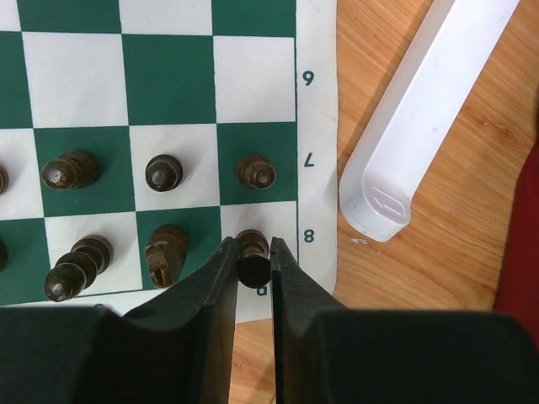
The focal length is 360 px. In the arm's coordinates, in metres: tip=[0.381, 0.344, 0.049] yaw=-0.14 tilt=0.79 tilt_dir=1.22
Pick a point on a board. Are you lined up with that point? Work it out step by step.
Board: at (130, 80)
Going straight down, the gripper lands at: (254, 247)
Offset right in the image: about -0.049 m
Offset up in the image: about 0.069 m
Image right, in the arm's axes = (cos(yaw), sin(yaw)) = (cos(-0.14), sin(-0.14)) = (0.990, -0.140)
Image up, in the arm's axes = (-sin(yaw), cos(yaw)) = (0.140, 0.990)
Move = offset right * image right + offset up * image up = -0.049 * (0.990, -0.140) + 0.069 * (0.140, 0.990) = (-0.039, 0.075) m
Target = tip + move = (0.381, 0.344) + (-0.039, 0.075) = (0.342, 0.419) m
Length of the move = sqrt((-0.039)^2 + 0.075^2) = 0.085 m
Lined up (within 0.02 m)? 0.085 >= 0.02, so no
